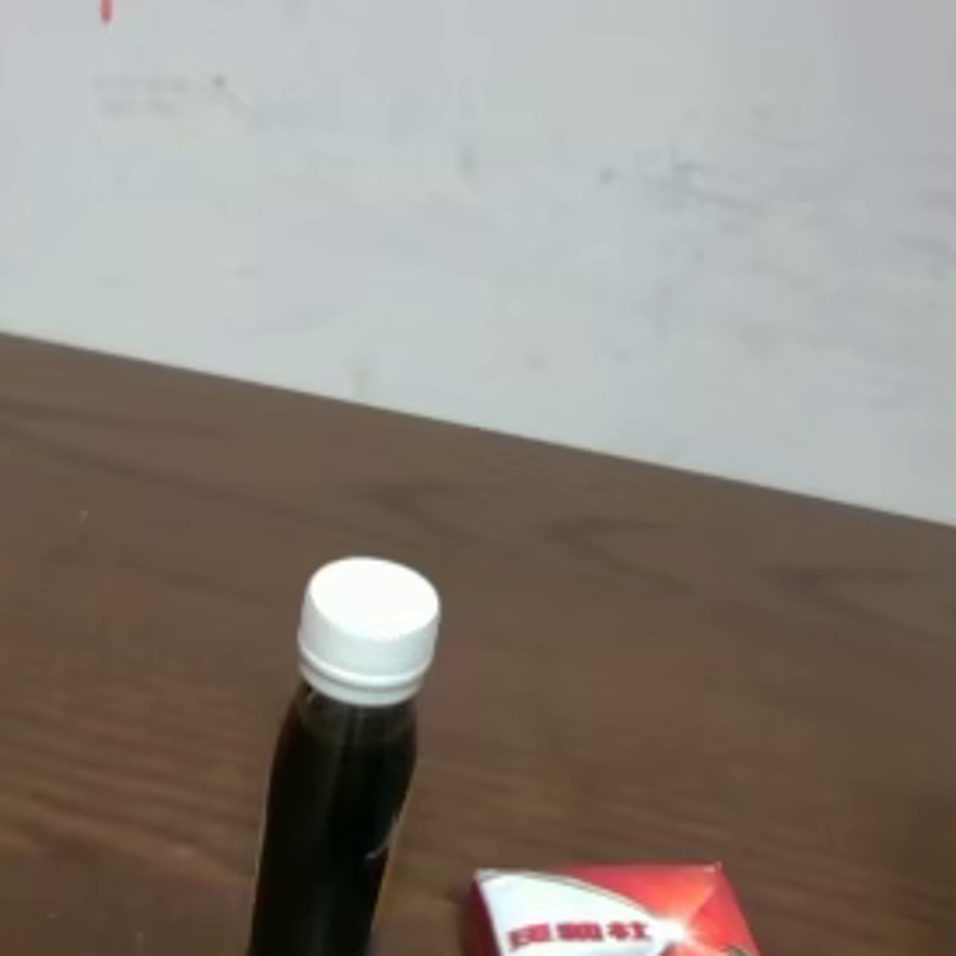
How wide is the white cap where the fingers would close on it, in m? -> For the white cap, the width is 0.028 metres.
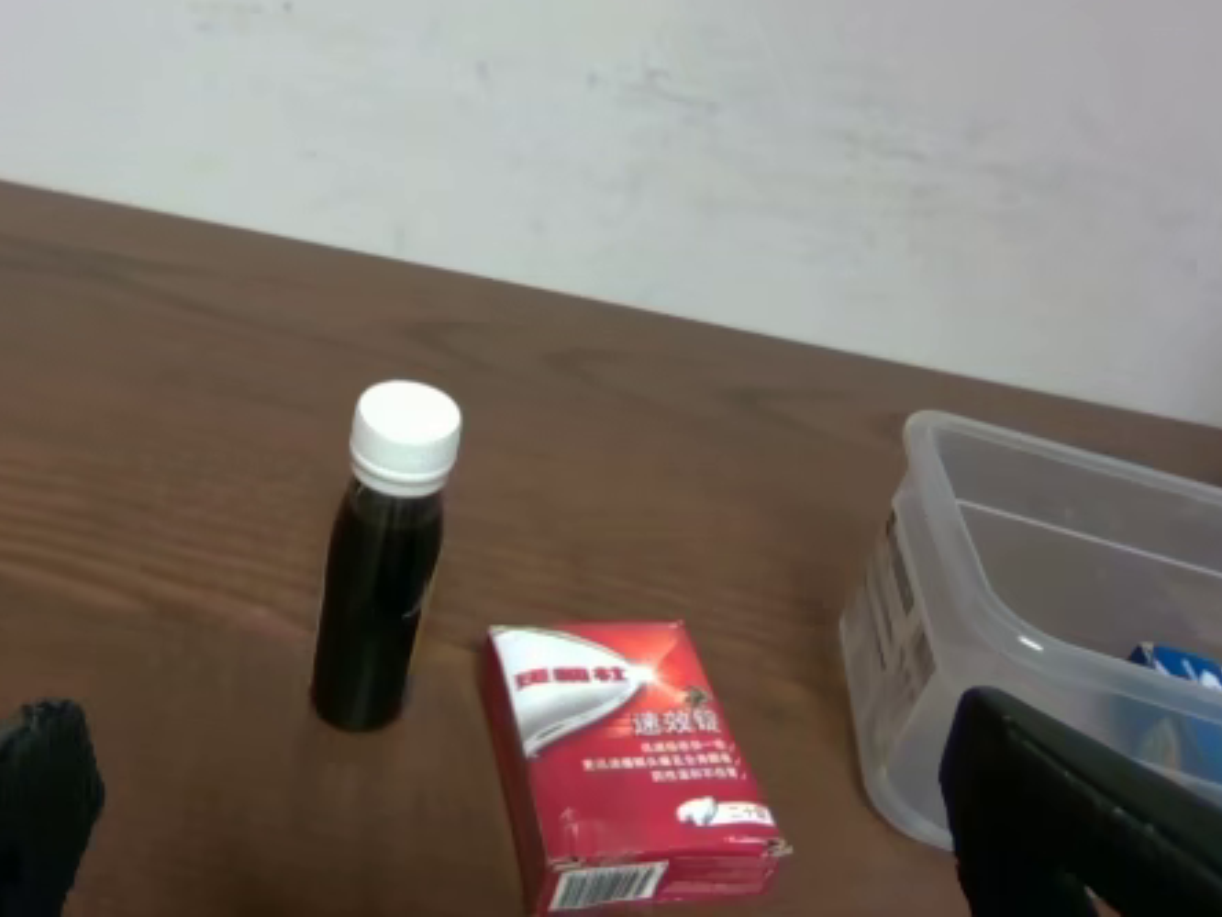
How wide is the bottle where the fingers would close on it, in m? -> For the bottle, the width is 0.029 metres.
